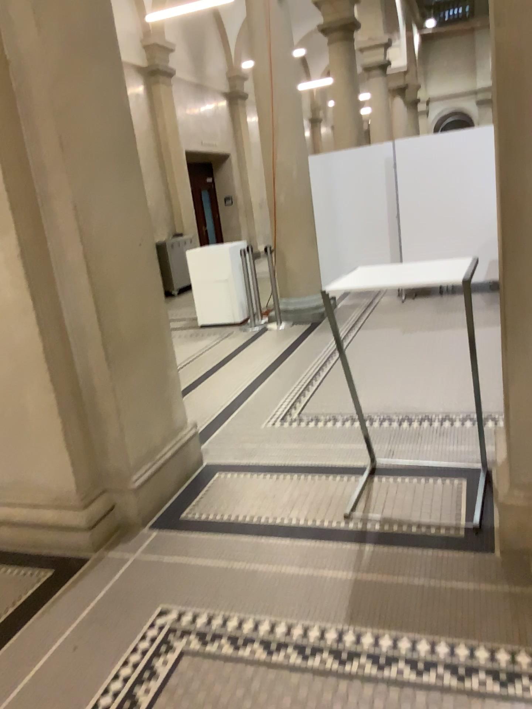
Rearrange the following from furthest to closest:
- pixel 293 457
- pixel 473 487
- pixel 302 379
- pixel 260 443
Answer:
pixel 302 379, pixel 260 443, pixel 293 457, pixel 473 487

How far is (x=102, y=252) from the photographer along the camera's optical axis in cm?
281

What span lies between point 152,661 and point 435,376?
3.08m

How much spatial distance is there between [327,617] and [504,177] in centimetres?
168

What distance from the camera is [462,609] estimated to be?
6.91 feet

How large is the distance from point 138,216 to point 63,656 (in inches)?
81.4

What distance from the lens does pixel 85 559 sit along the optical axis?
108 inches

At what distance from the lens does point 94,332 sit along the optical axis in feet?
9.04

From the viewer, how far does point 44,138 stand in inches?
99.9

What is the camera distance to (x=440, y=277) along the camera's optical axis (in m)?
2.50

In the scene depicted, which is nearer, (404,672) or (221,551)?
(404,672)

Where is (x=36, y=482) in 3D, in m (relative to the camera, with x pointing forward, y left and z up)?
(2.90, 1.12, -0.67)

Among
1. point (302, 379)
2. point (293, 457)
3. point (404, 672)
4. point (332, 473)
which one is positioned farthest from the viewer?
point (302, 379)

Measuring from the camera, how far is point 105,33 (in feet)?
9.27

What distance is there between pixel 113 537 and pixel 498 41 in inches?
103

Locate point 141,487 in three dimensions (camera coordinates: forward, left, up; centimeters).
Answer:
(299, 63, -72)

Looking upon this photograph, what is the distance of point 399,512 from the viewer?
9.02 ft

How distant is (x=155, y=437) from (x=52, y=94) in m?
1.72

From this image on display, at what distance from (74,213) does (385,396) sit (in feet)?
8.31

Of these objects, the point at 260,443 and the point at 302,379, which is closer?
the point at 260,443

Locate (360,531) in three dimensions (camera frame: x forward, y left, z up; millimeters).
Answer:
(2646, -429, -832)

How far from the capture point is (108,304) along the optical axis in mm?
2842

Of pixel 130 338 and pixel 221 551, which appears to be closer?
pixel 221 551
